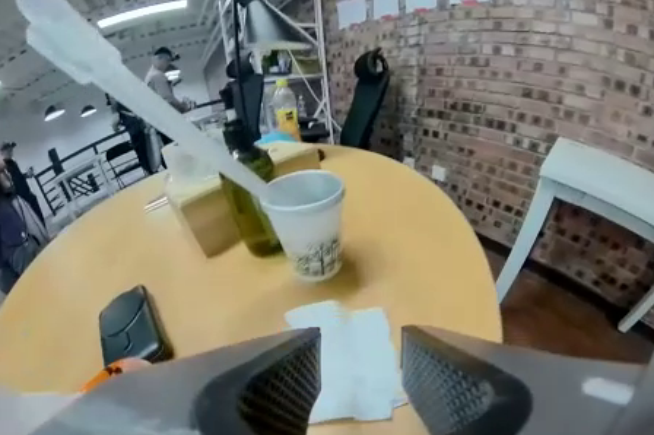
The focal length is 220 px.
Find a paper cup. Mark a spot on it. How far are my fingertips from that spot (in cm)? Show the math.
Where the fingertips would meet: pixel (371, 318), depth ≈ 11.0 cm
Paper cup: pixel (316, 210), depth ≈ 17.7 cm
Ahead = object depth - fingertip depth = 17.7 - 11.0 = 6.7 cm
Right of the fingertips ≈ -4.0 cm
Down from the fingertips ≈ -5.8 cm
Distance = sqrt(ahead^2 + right^2 + down^2) = sqrt(6.7^2 + (-4.0)^2 + (-5.8)^2) = 9.7 cm
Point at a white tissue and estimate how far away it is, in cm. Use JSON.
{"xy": [362, 386], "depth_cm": 14.0}
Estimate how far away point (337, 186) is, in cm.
21.2
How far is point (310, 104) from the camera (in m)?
2.15
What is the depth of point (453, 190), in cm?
134.2
